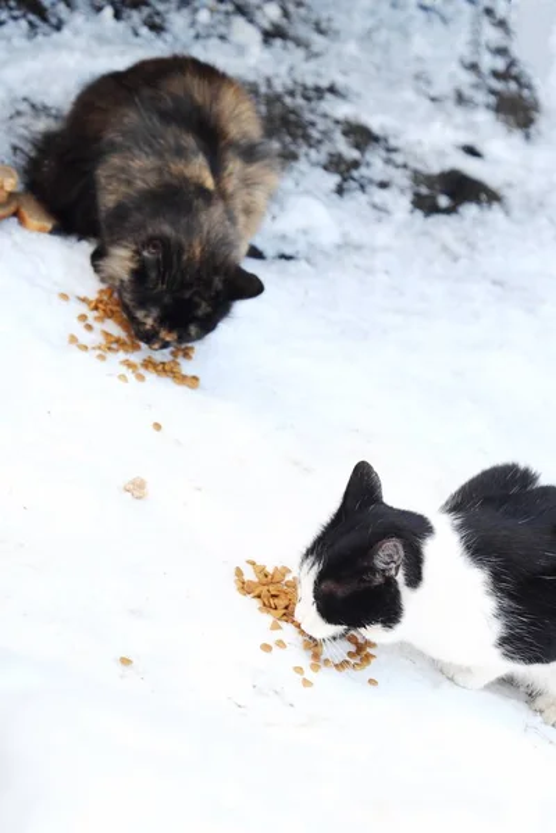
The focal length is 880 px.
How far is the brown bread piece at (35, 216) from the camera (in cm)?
490.6
